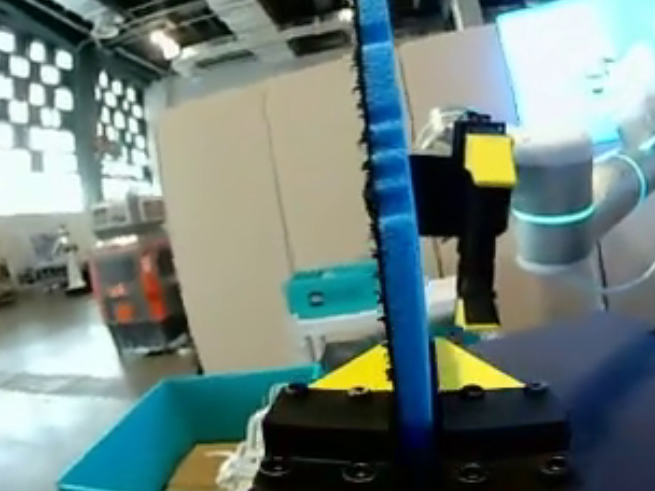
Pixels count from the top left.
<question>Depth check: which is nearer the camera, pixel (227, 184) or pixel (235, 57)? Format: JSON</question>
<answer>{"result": "pixel (227, 184)"}</answer>
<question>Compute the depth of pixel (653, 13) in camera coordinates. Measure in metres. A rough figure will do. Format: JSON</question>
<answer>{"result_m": 1.3}</answer>
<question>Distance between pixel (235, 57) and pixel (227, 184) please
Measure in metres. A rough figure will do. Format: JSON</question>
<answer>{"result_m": 5.8}</answer>
